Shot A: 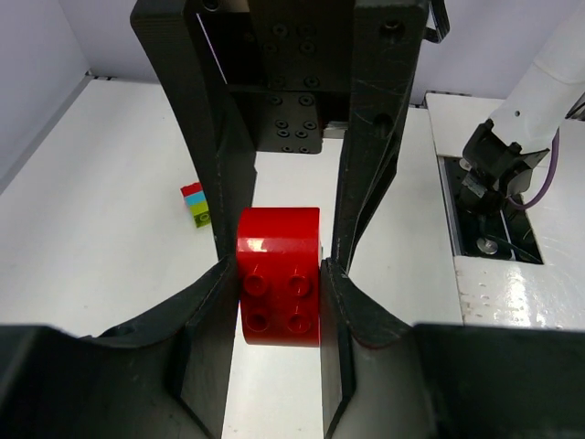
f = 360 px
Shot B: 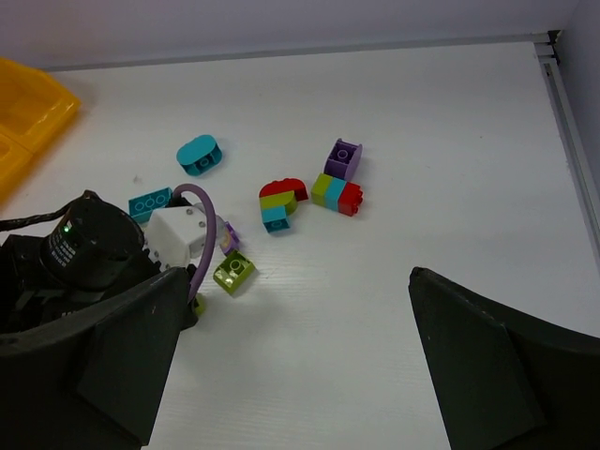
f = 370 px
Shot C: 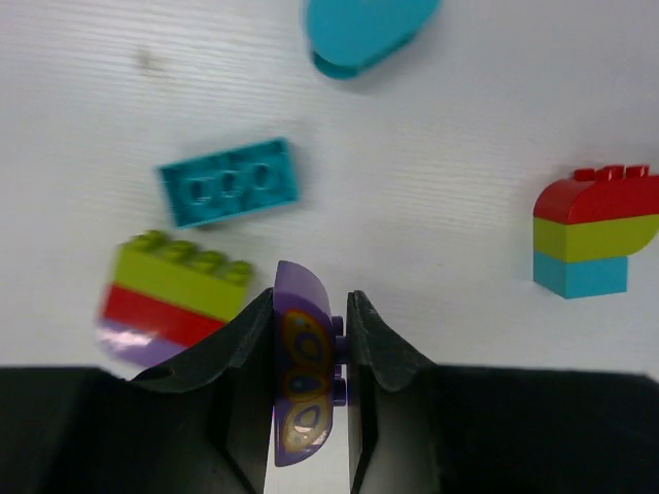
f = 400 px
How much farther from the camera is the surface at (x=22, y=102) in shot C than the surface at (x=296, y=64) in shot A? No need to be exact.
6 cm
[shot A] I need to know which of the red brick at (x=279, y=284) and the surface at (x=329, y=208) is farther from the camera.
the surface at (x=329, y=208)
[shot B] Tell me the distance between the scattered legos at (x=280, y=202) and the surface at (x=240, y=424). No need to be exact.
26 cm
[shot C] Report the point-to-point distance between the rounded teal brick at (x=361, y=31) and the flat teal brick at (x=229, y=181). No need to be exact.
9 cm
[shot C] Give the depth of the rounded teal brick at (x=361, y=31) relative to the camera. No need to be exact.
17 cm
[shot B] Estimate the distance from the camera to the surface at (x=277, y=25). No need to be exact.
63 cm
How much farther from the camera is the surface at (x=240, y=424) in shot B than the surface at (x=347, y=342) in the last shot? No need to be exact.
27 cm
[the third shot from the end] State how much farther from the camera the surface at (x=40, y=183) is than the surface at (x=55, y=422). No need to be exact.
53 cm
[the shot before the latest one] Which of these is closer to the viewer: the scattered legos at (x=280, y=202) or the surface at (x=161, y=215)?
the surface at (x=161, y=215)
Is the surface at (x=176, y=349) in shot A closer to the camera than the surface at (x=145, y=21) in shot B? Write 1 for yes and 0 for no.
1
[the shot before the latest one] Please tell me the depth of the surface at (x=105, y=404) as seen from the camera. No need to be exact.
9 cm
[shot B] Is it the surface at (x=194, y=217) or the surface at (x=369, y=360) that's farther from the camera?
the surface at (x=369, y=360)
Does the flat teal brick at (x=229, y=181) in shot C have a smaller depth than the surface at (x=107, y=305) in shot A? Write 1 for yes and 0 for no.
1
